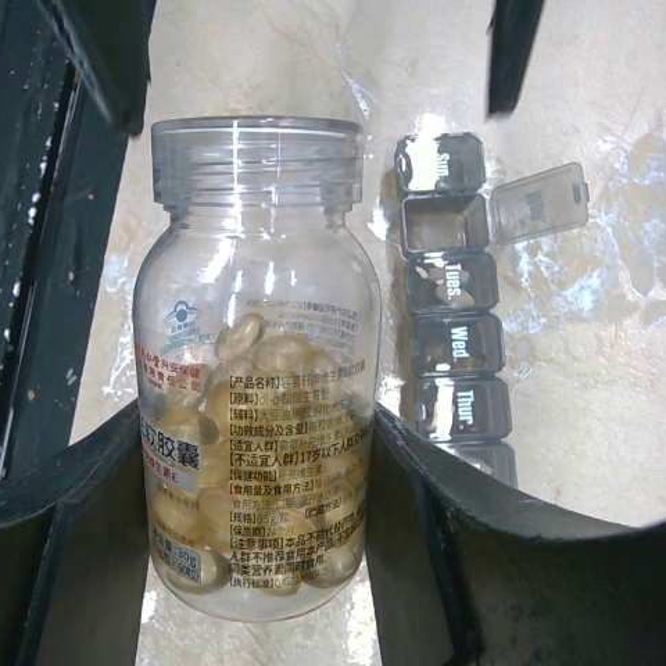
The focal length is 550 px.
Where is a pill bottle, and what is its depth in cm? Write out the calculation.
Position in the image: (257, 308)
Endpoints: (256, 118), (256, 620)
Apparent size = 620 - 118 = 502 px
Actual size ≈ 9.3 cm
Distance = focal length * actual size / apparent size = 550 * 9.3 / 502 = 10.2 cm
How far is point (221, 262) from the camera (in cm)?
9.4
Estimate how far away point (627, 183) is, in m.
0.267
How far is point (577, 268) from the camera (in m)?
0.263
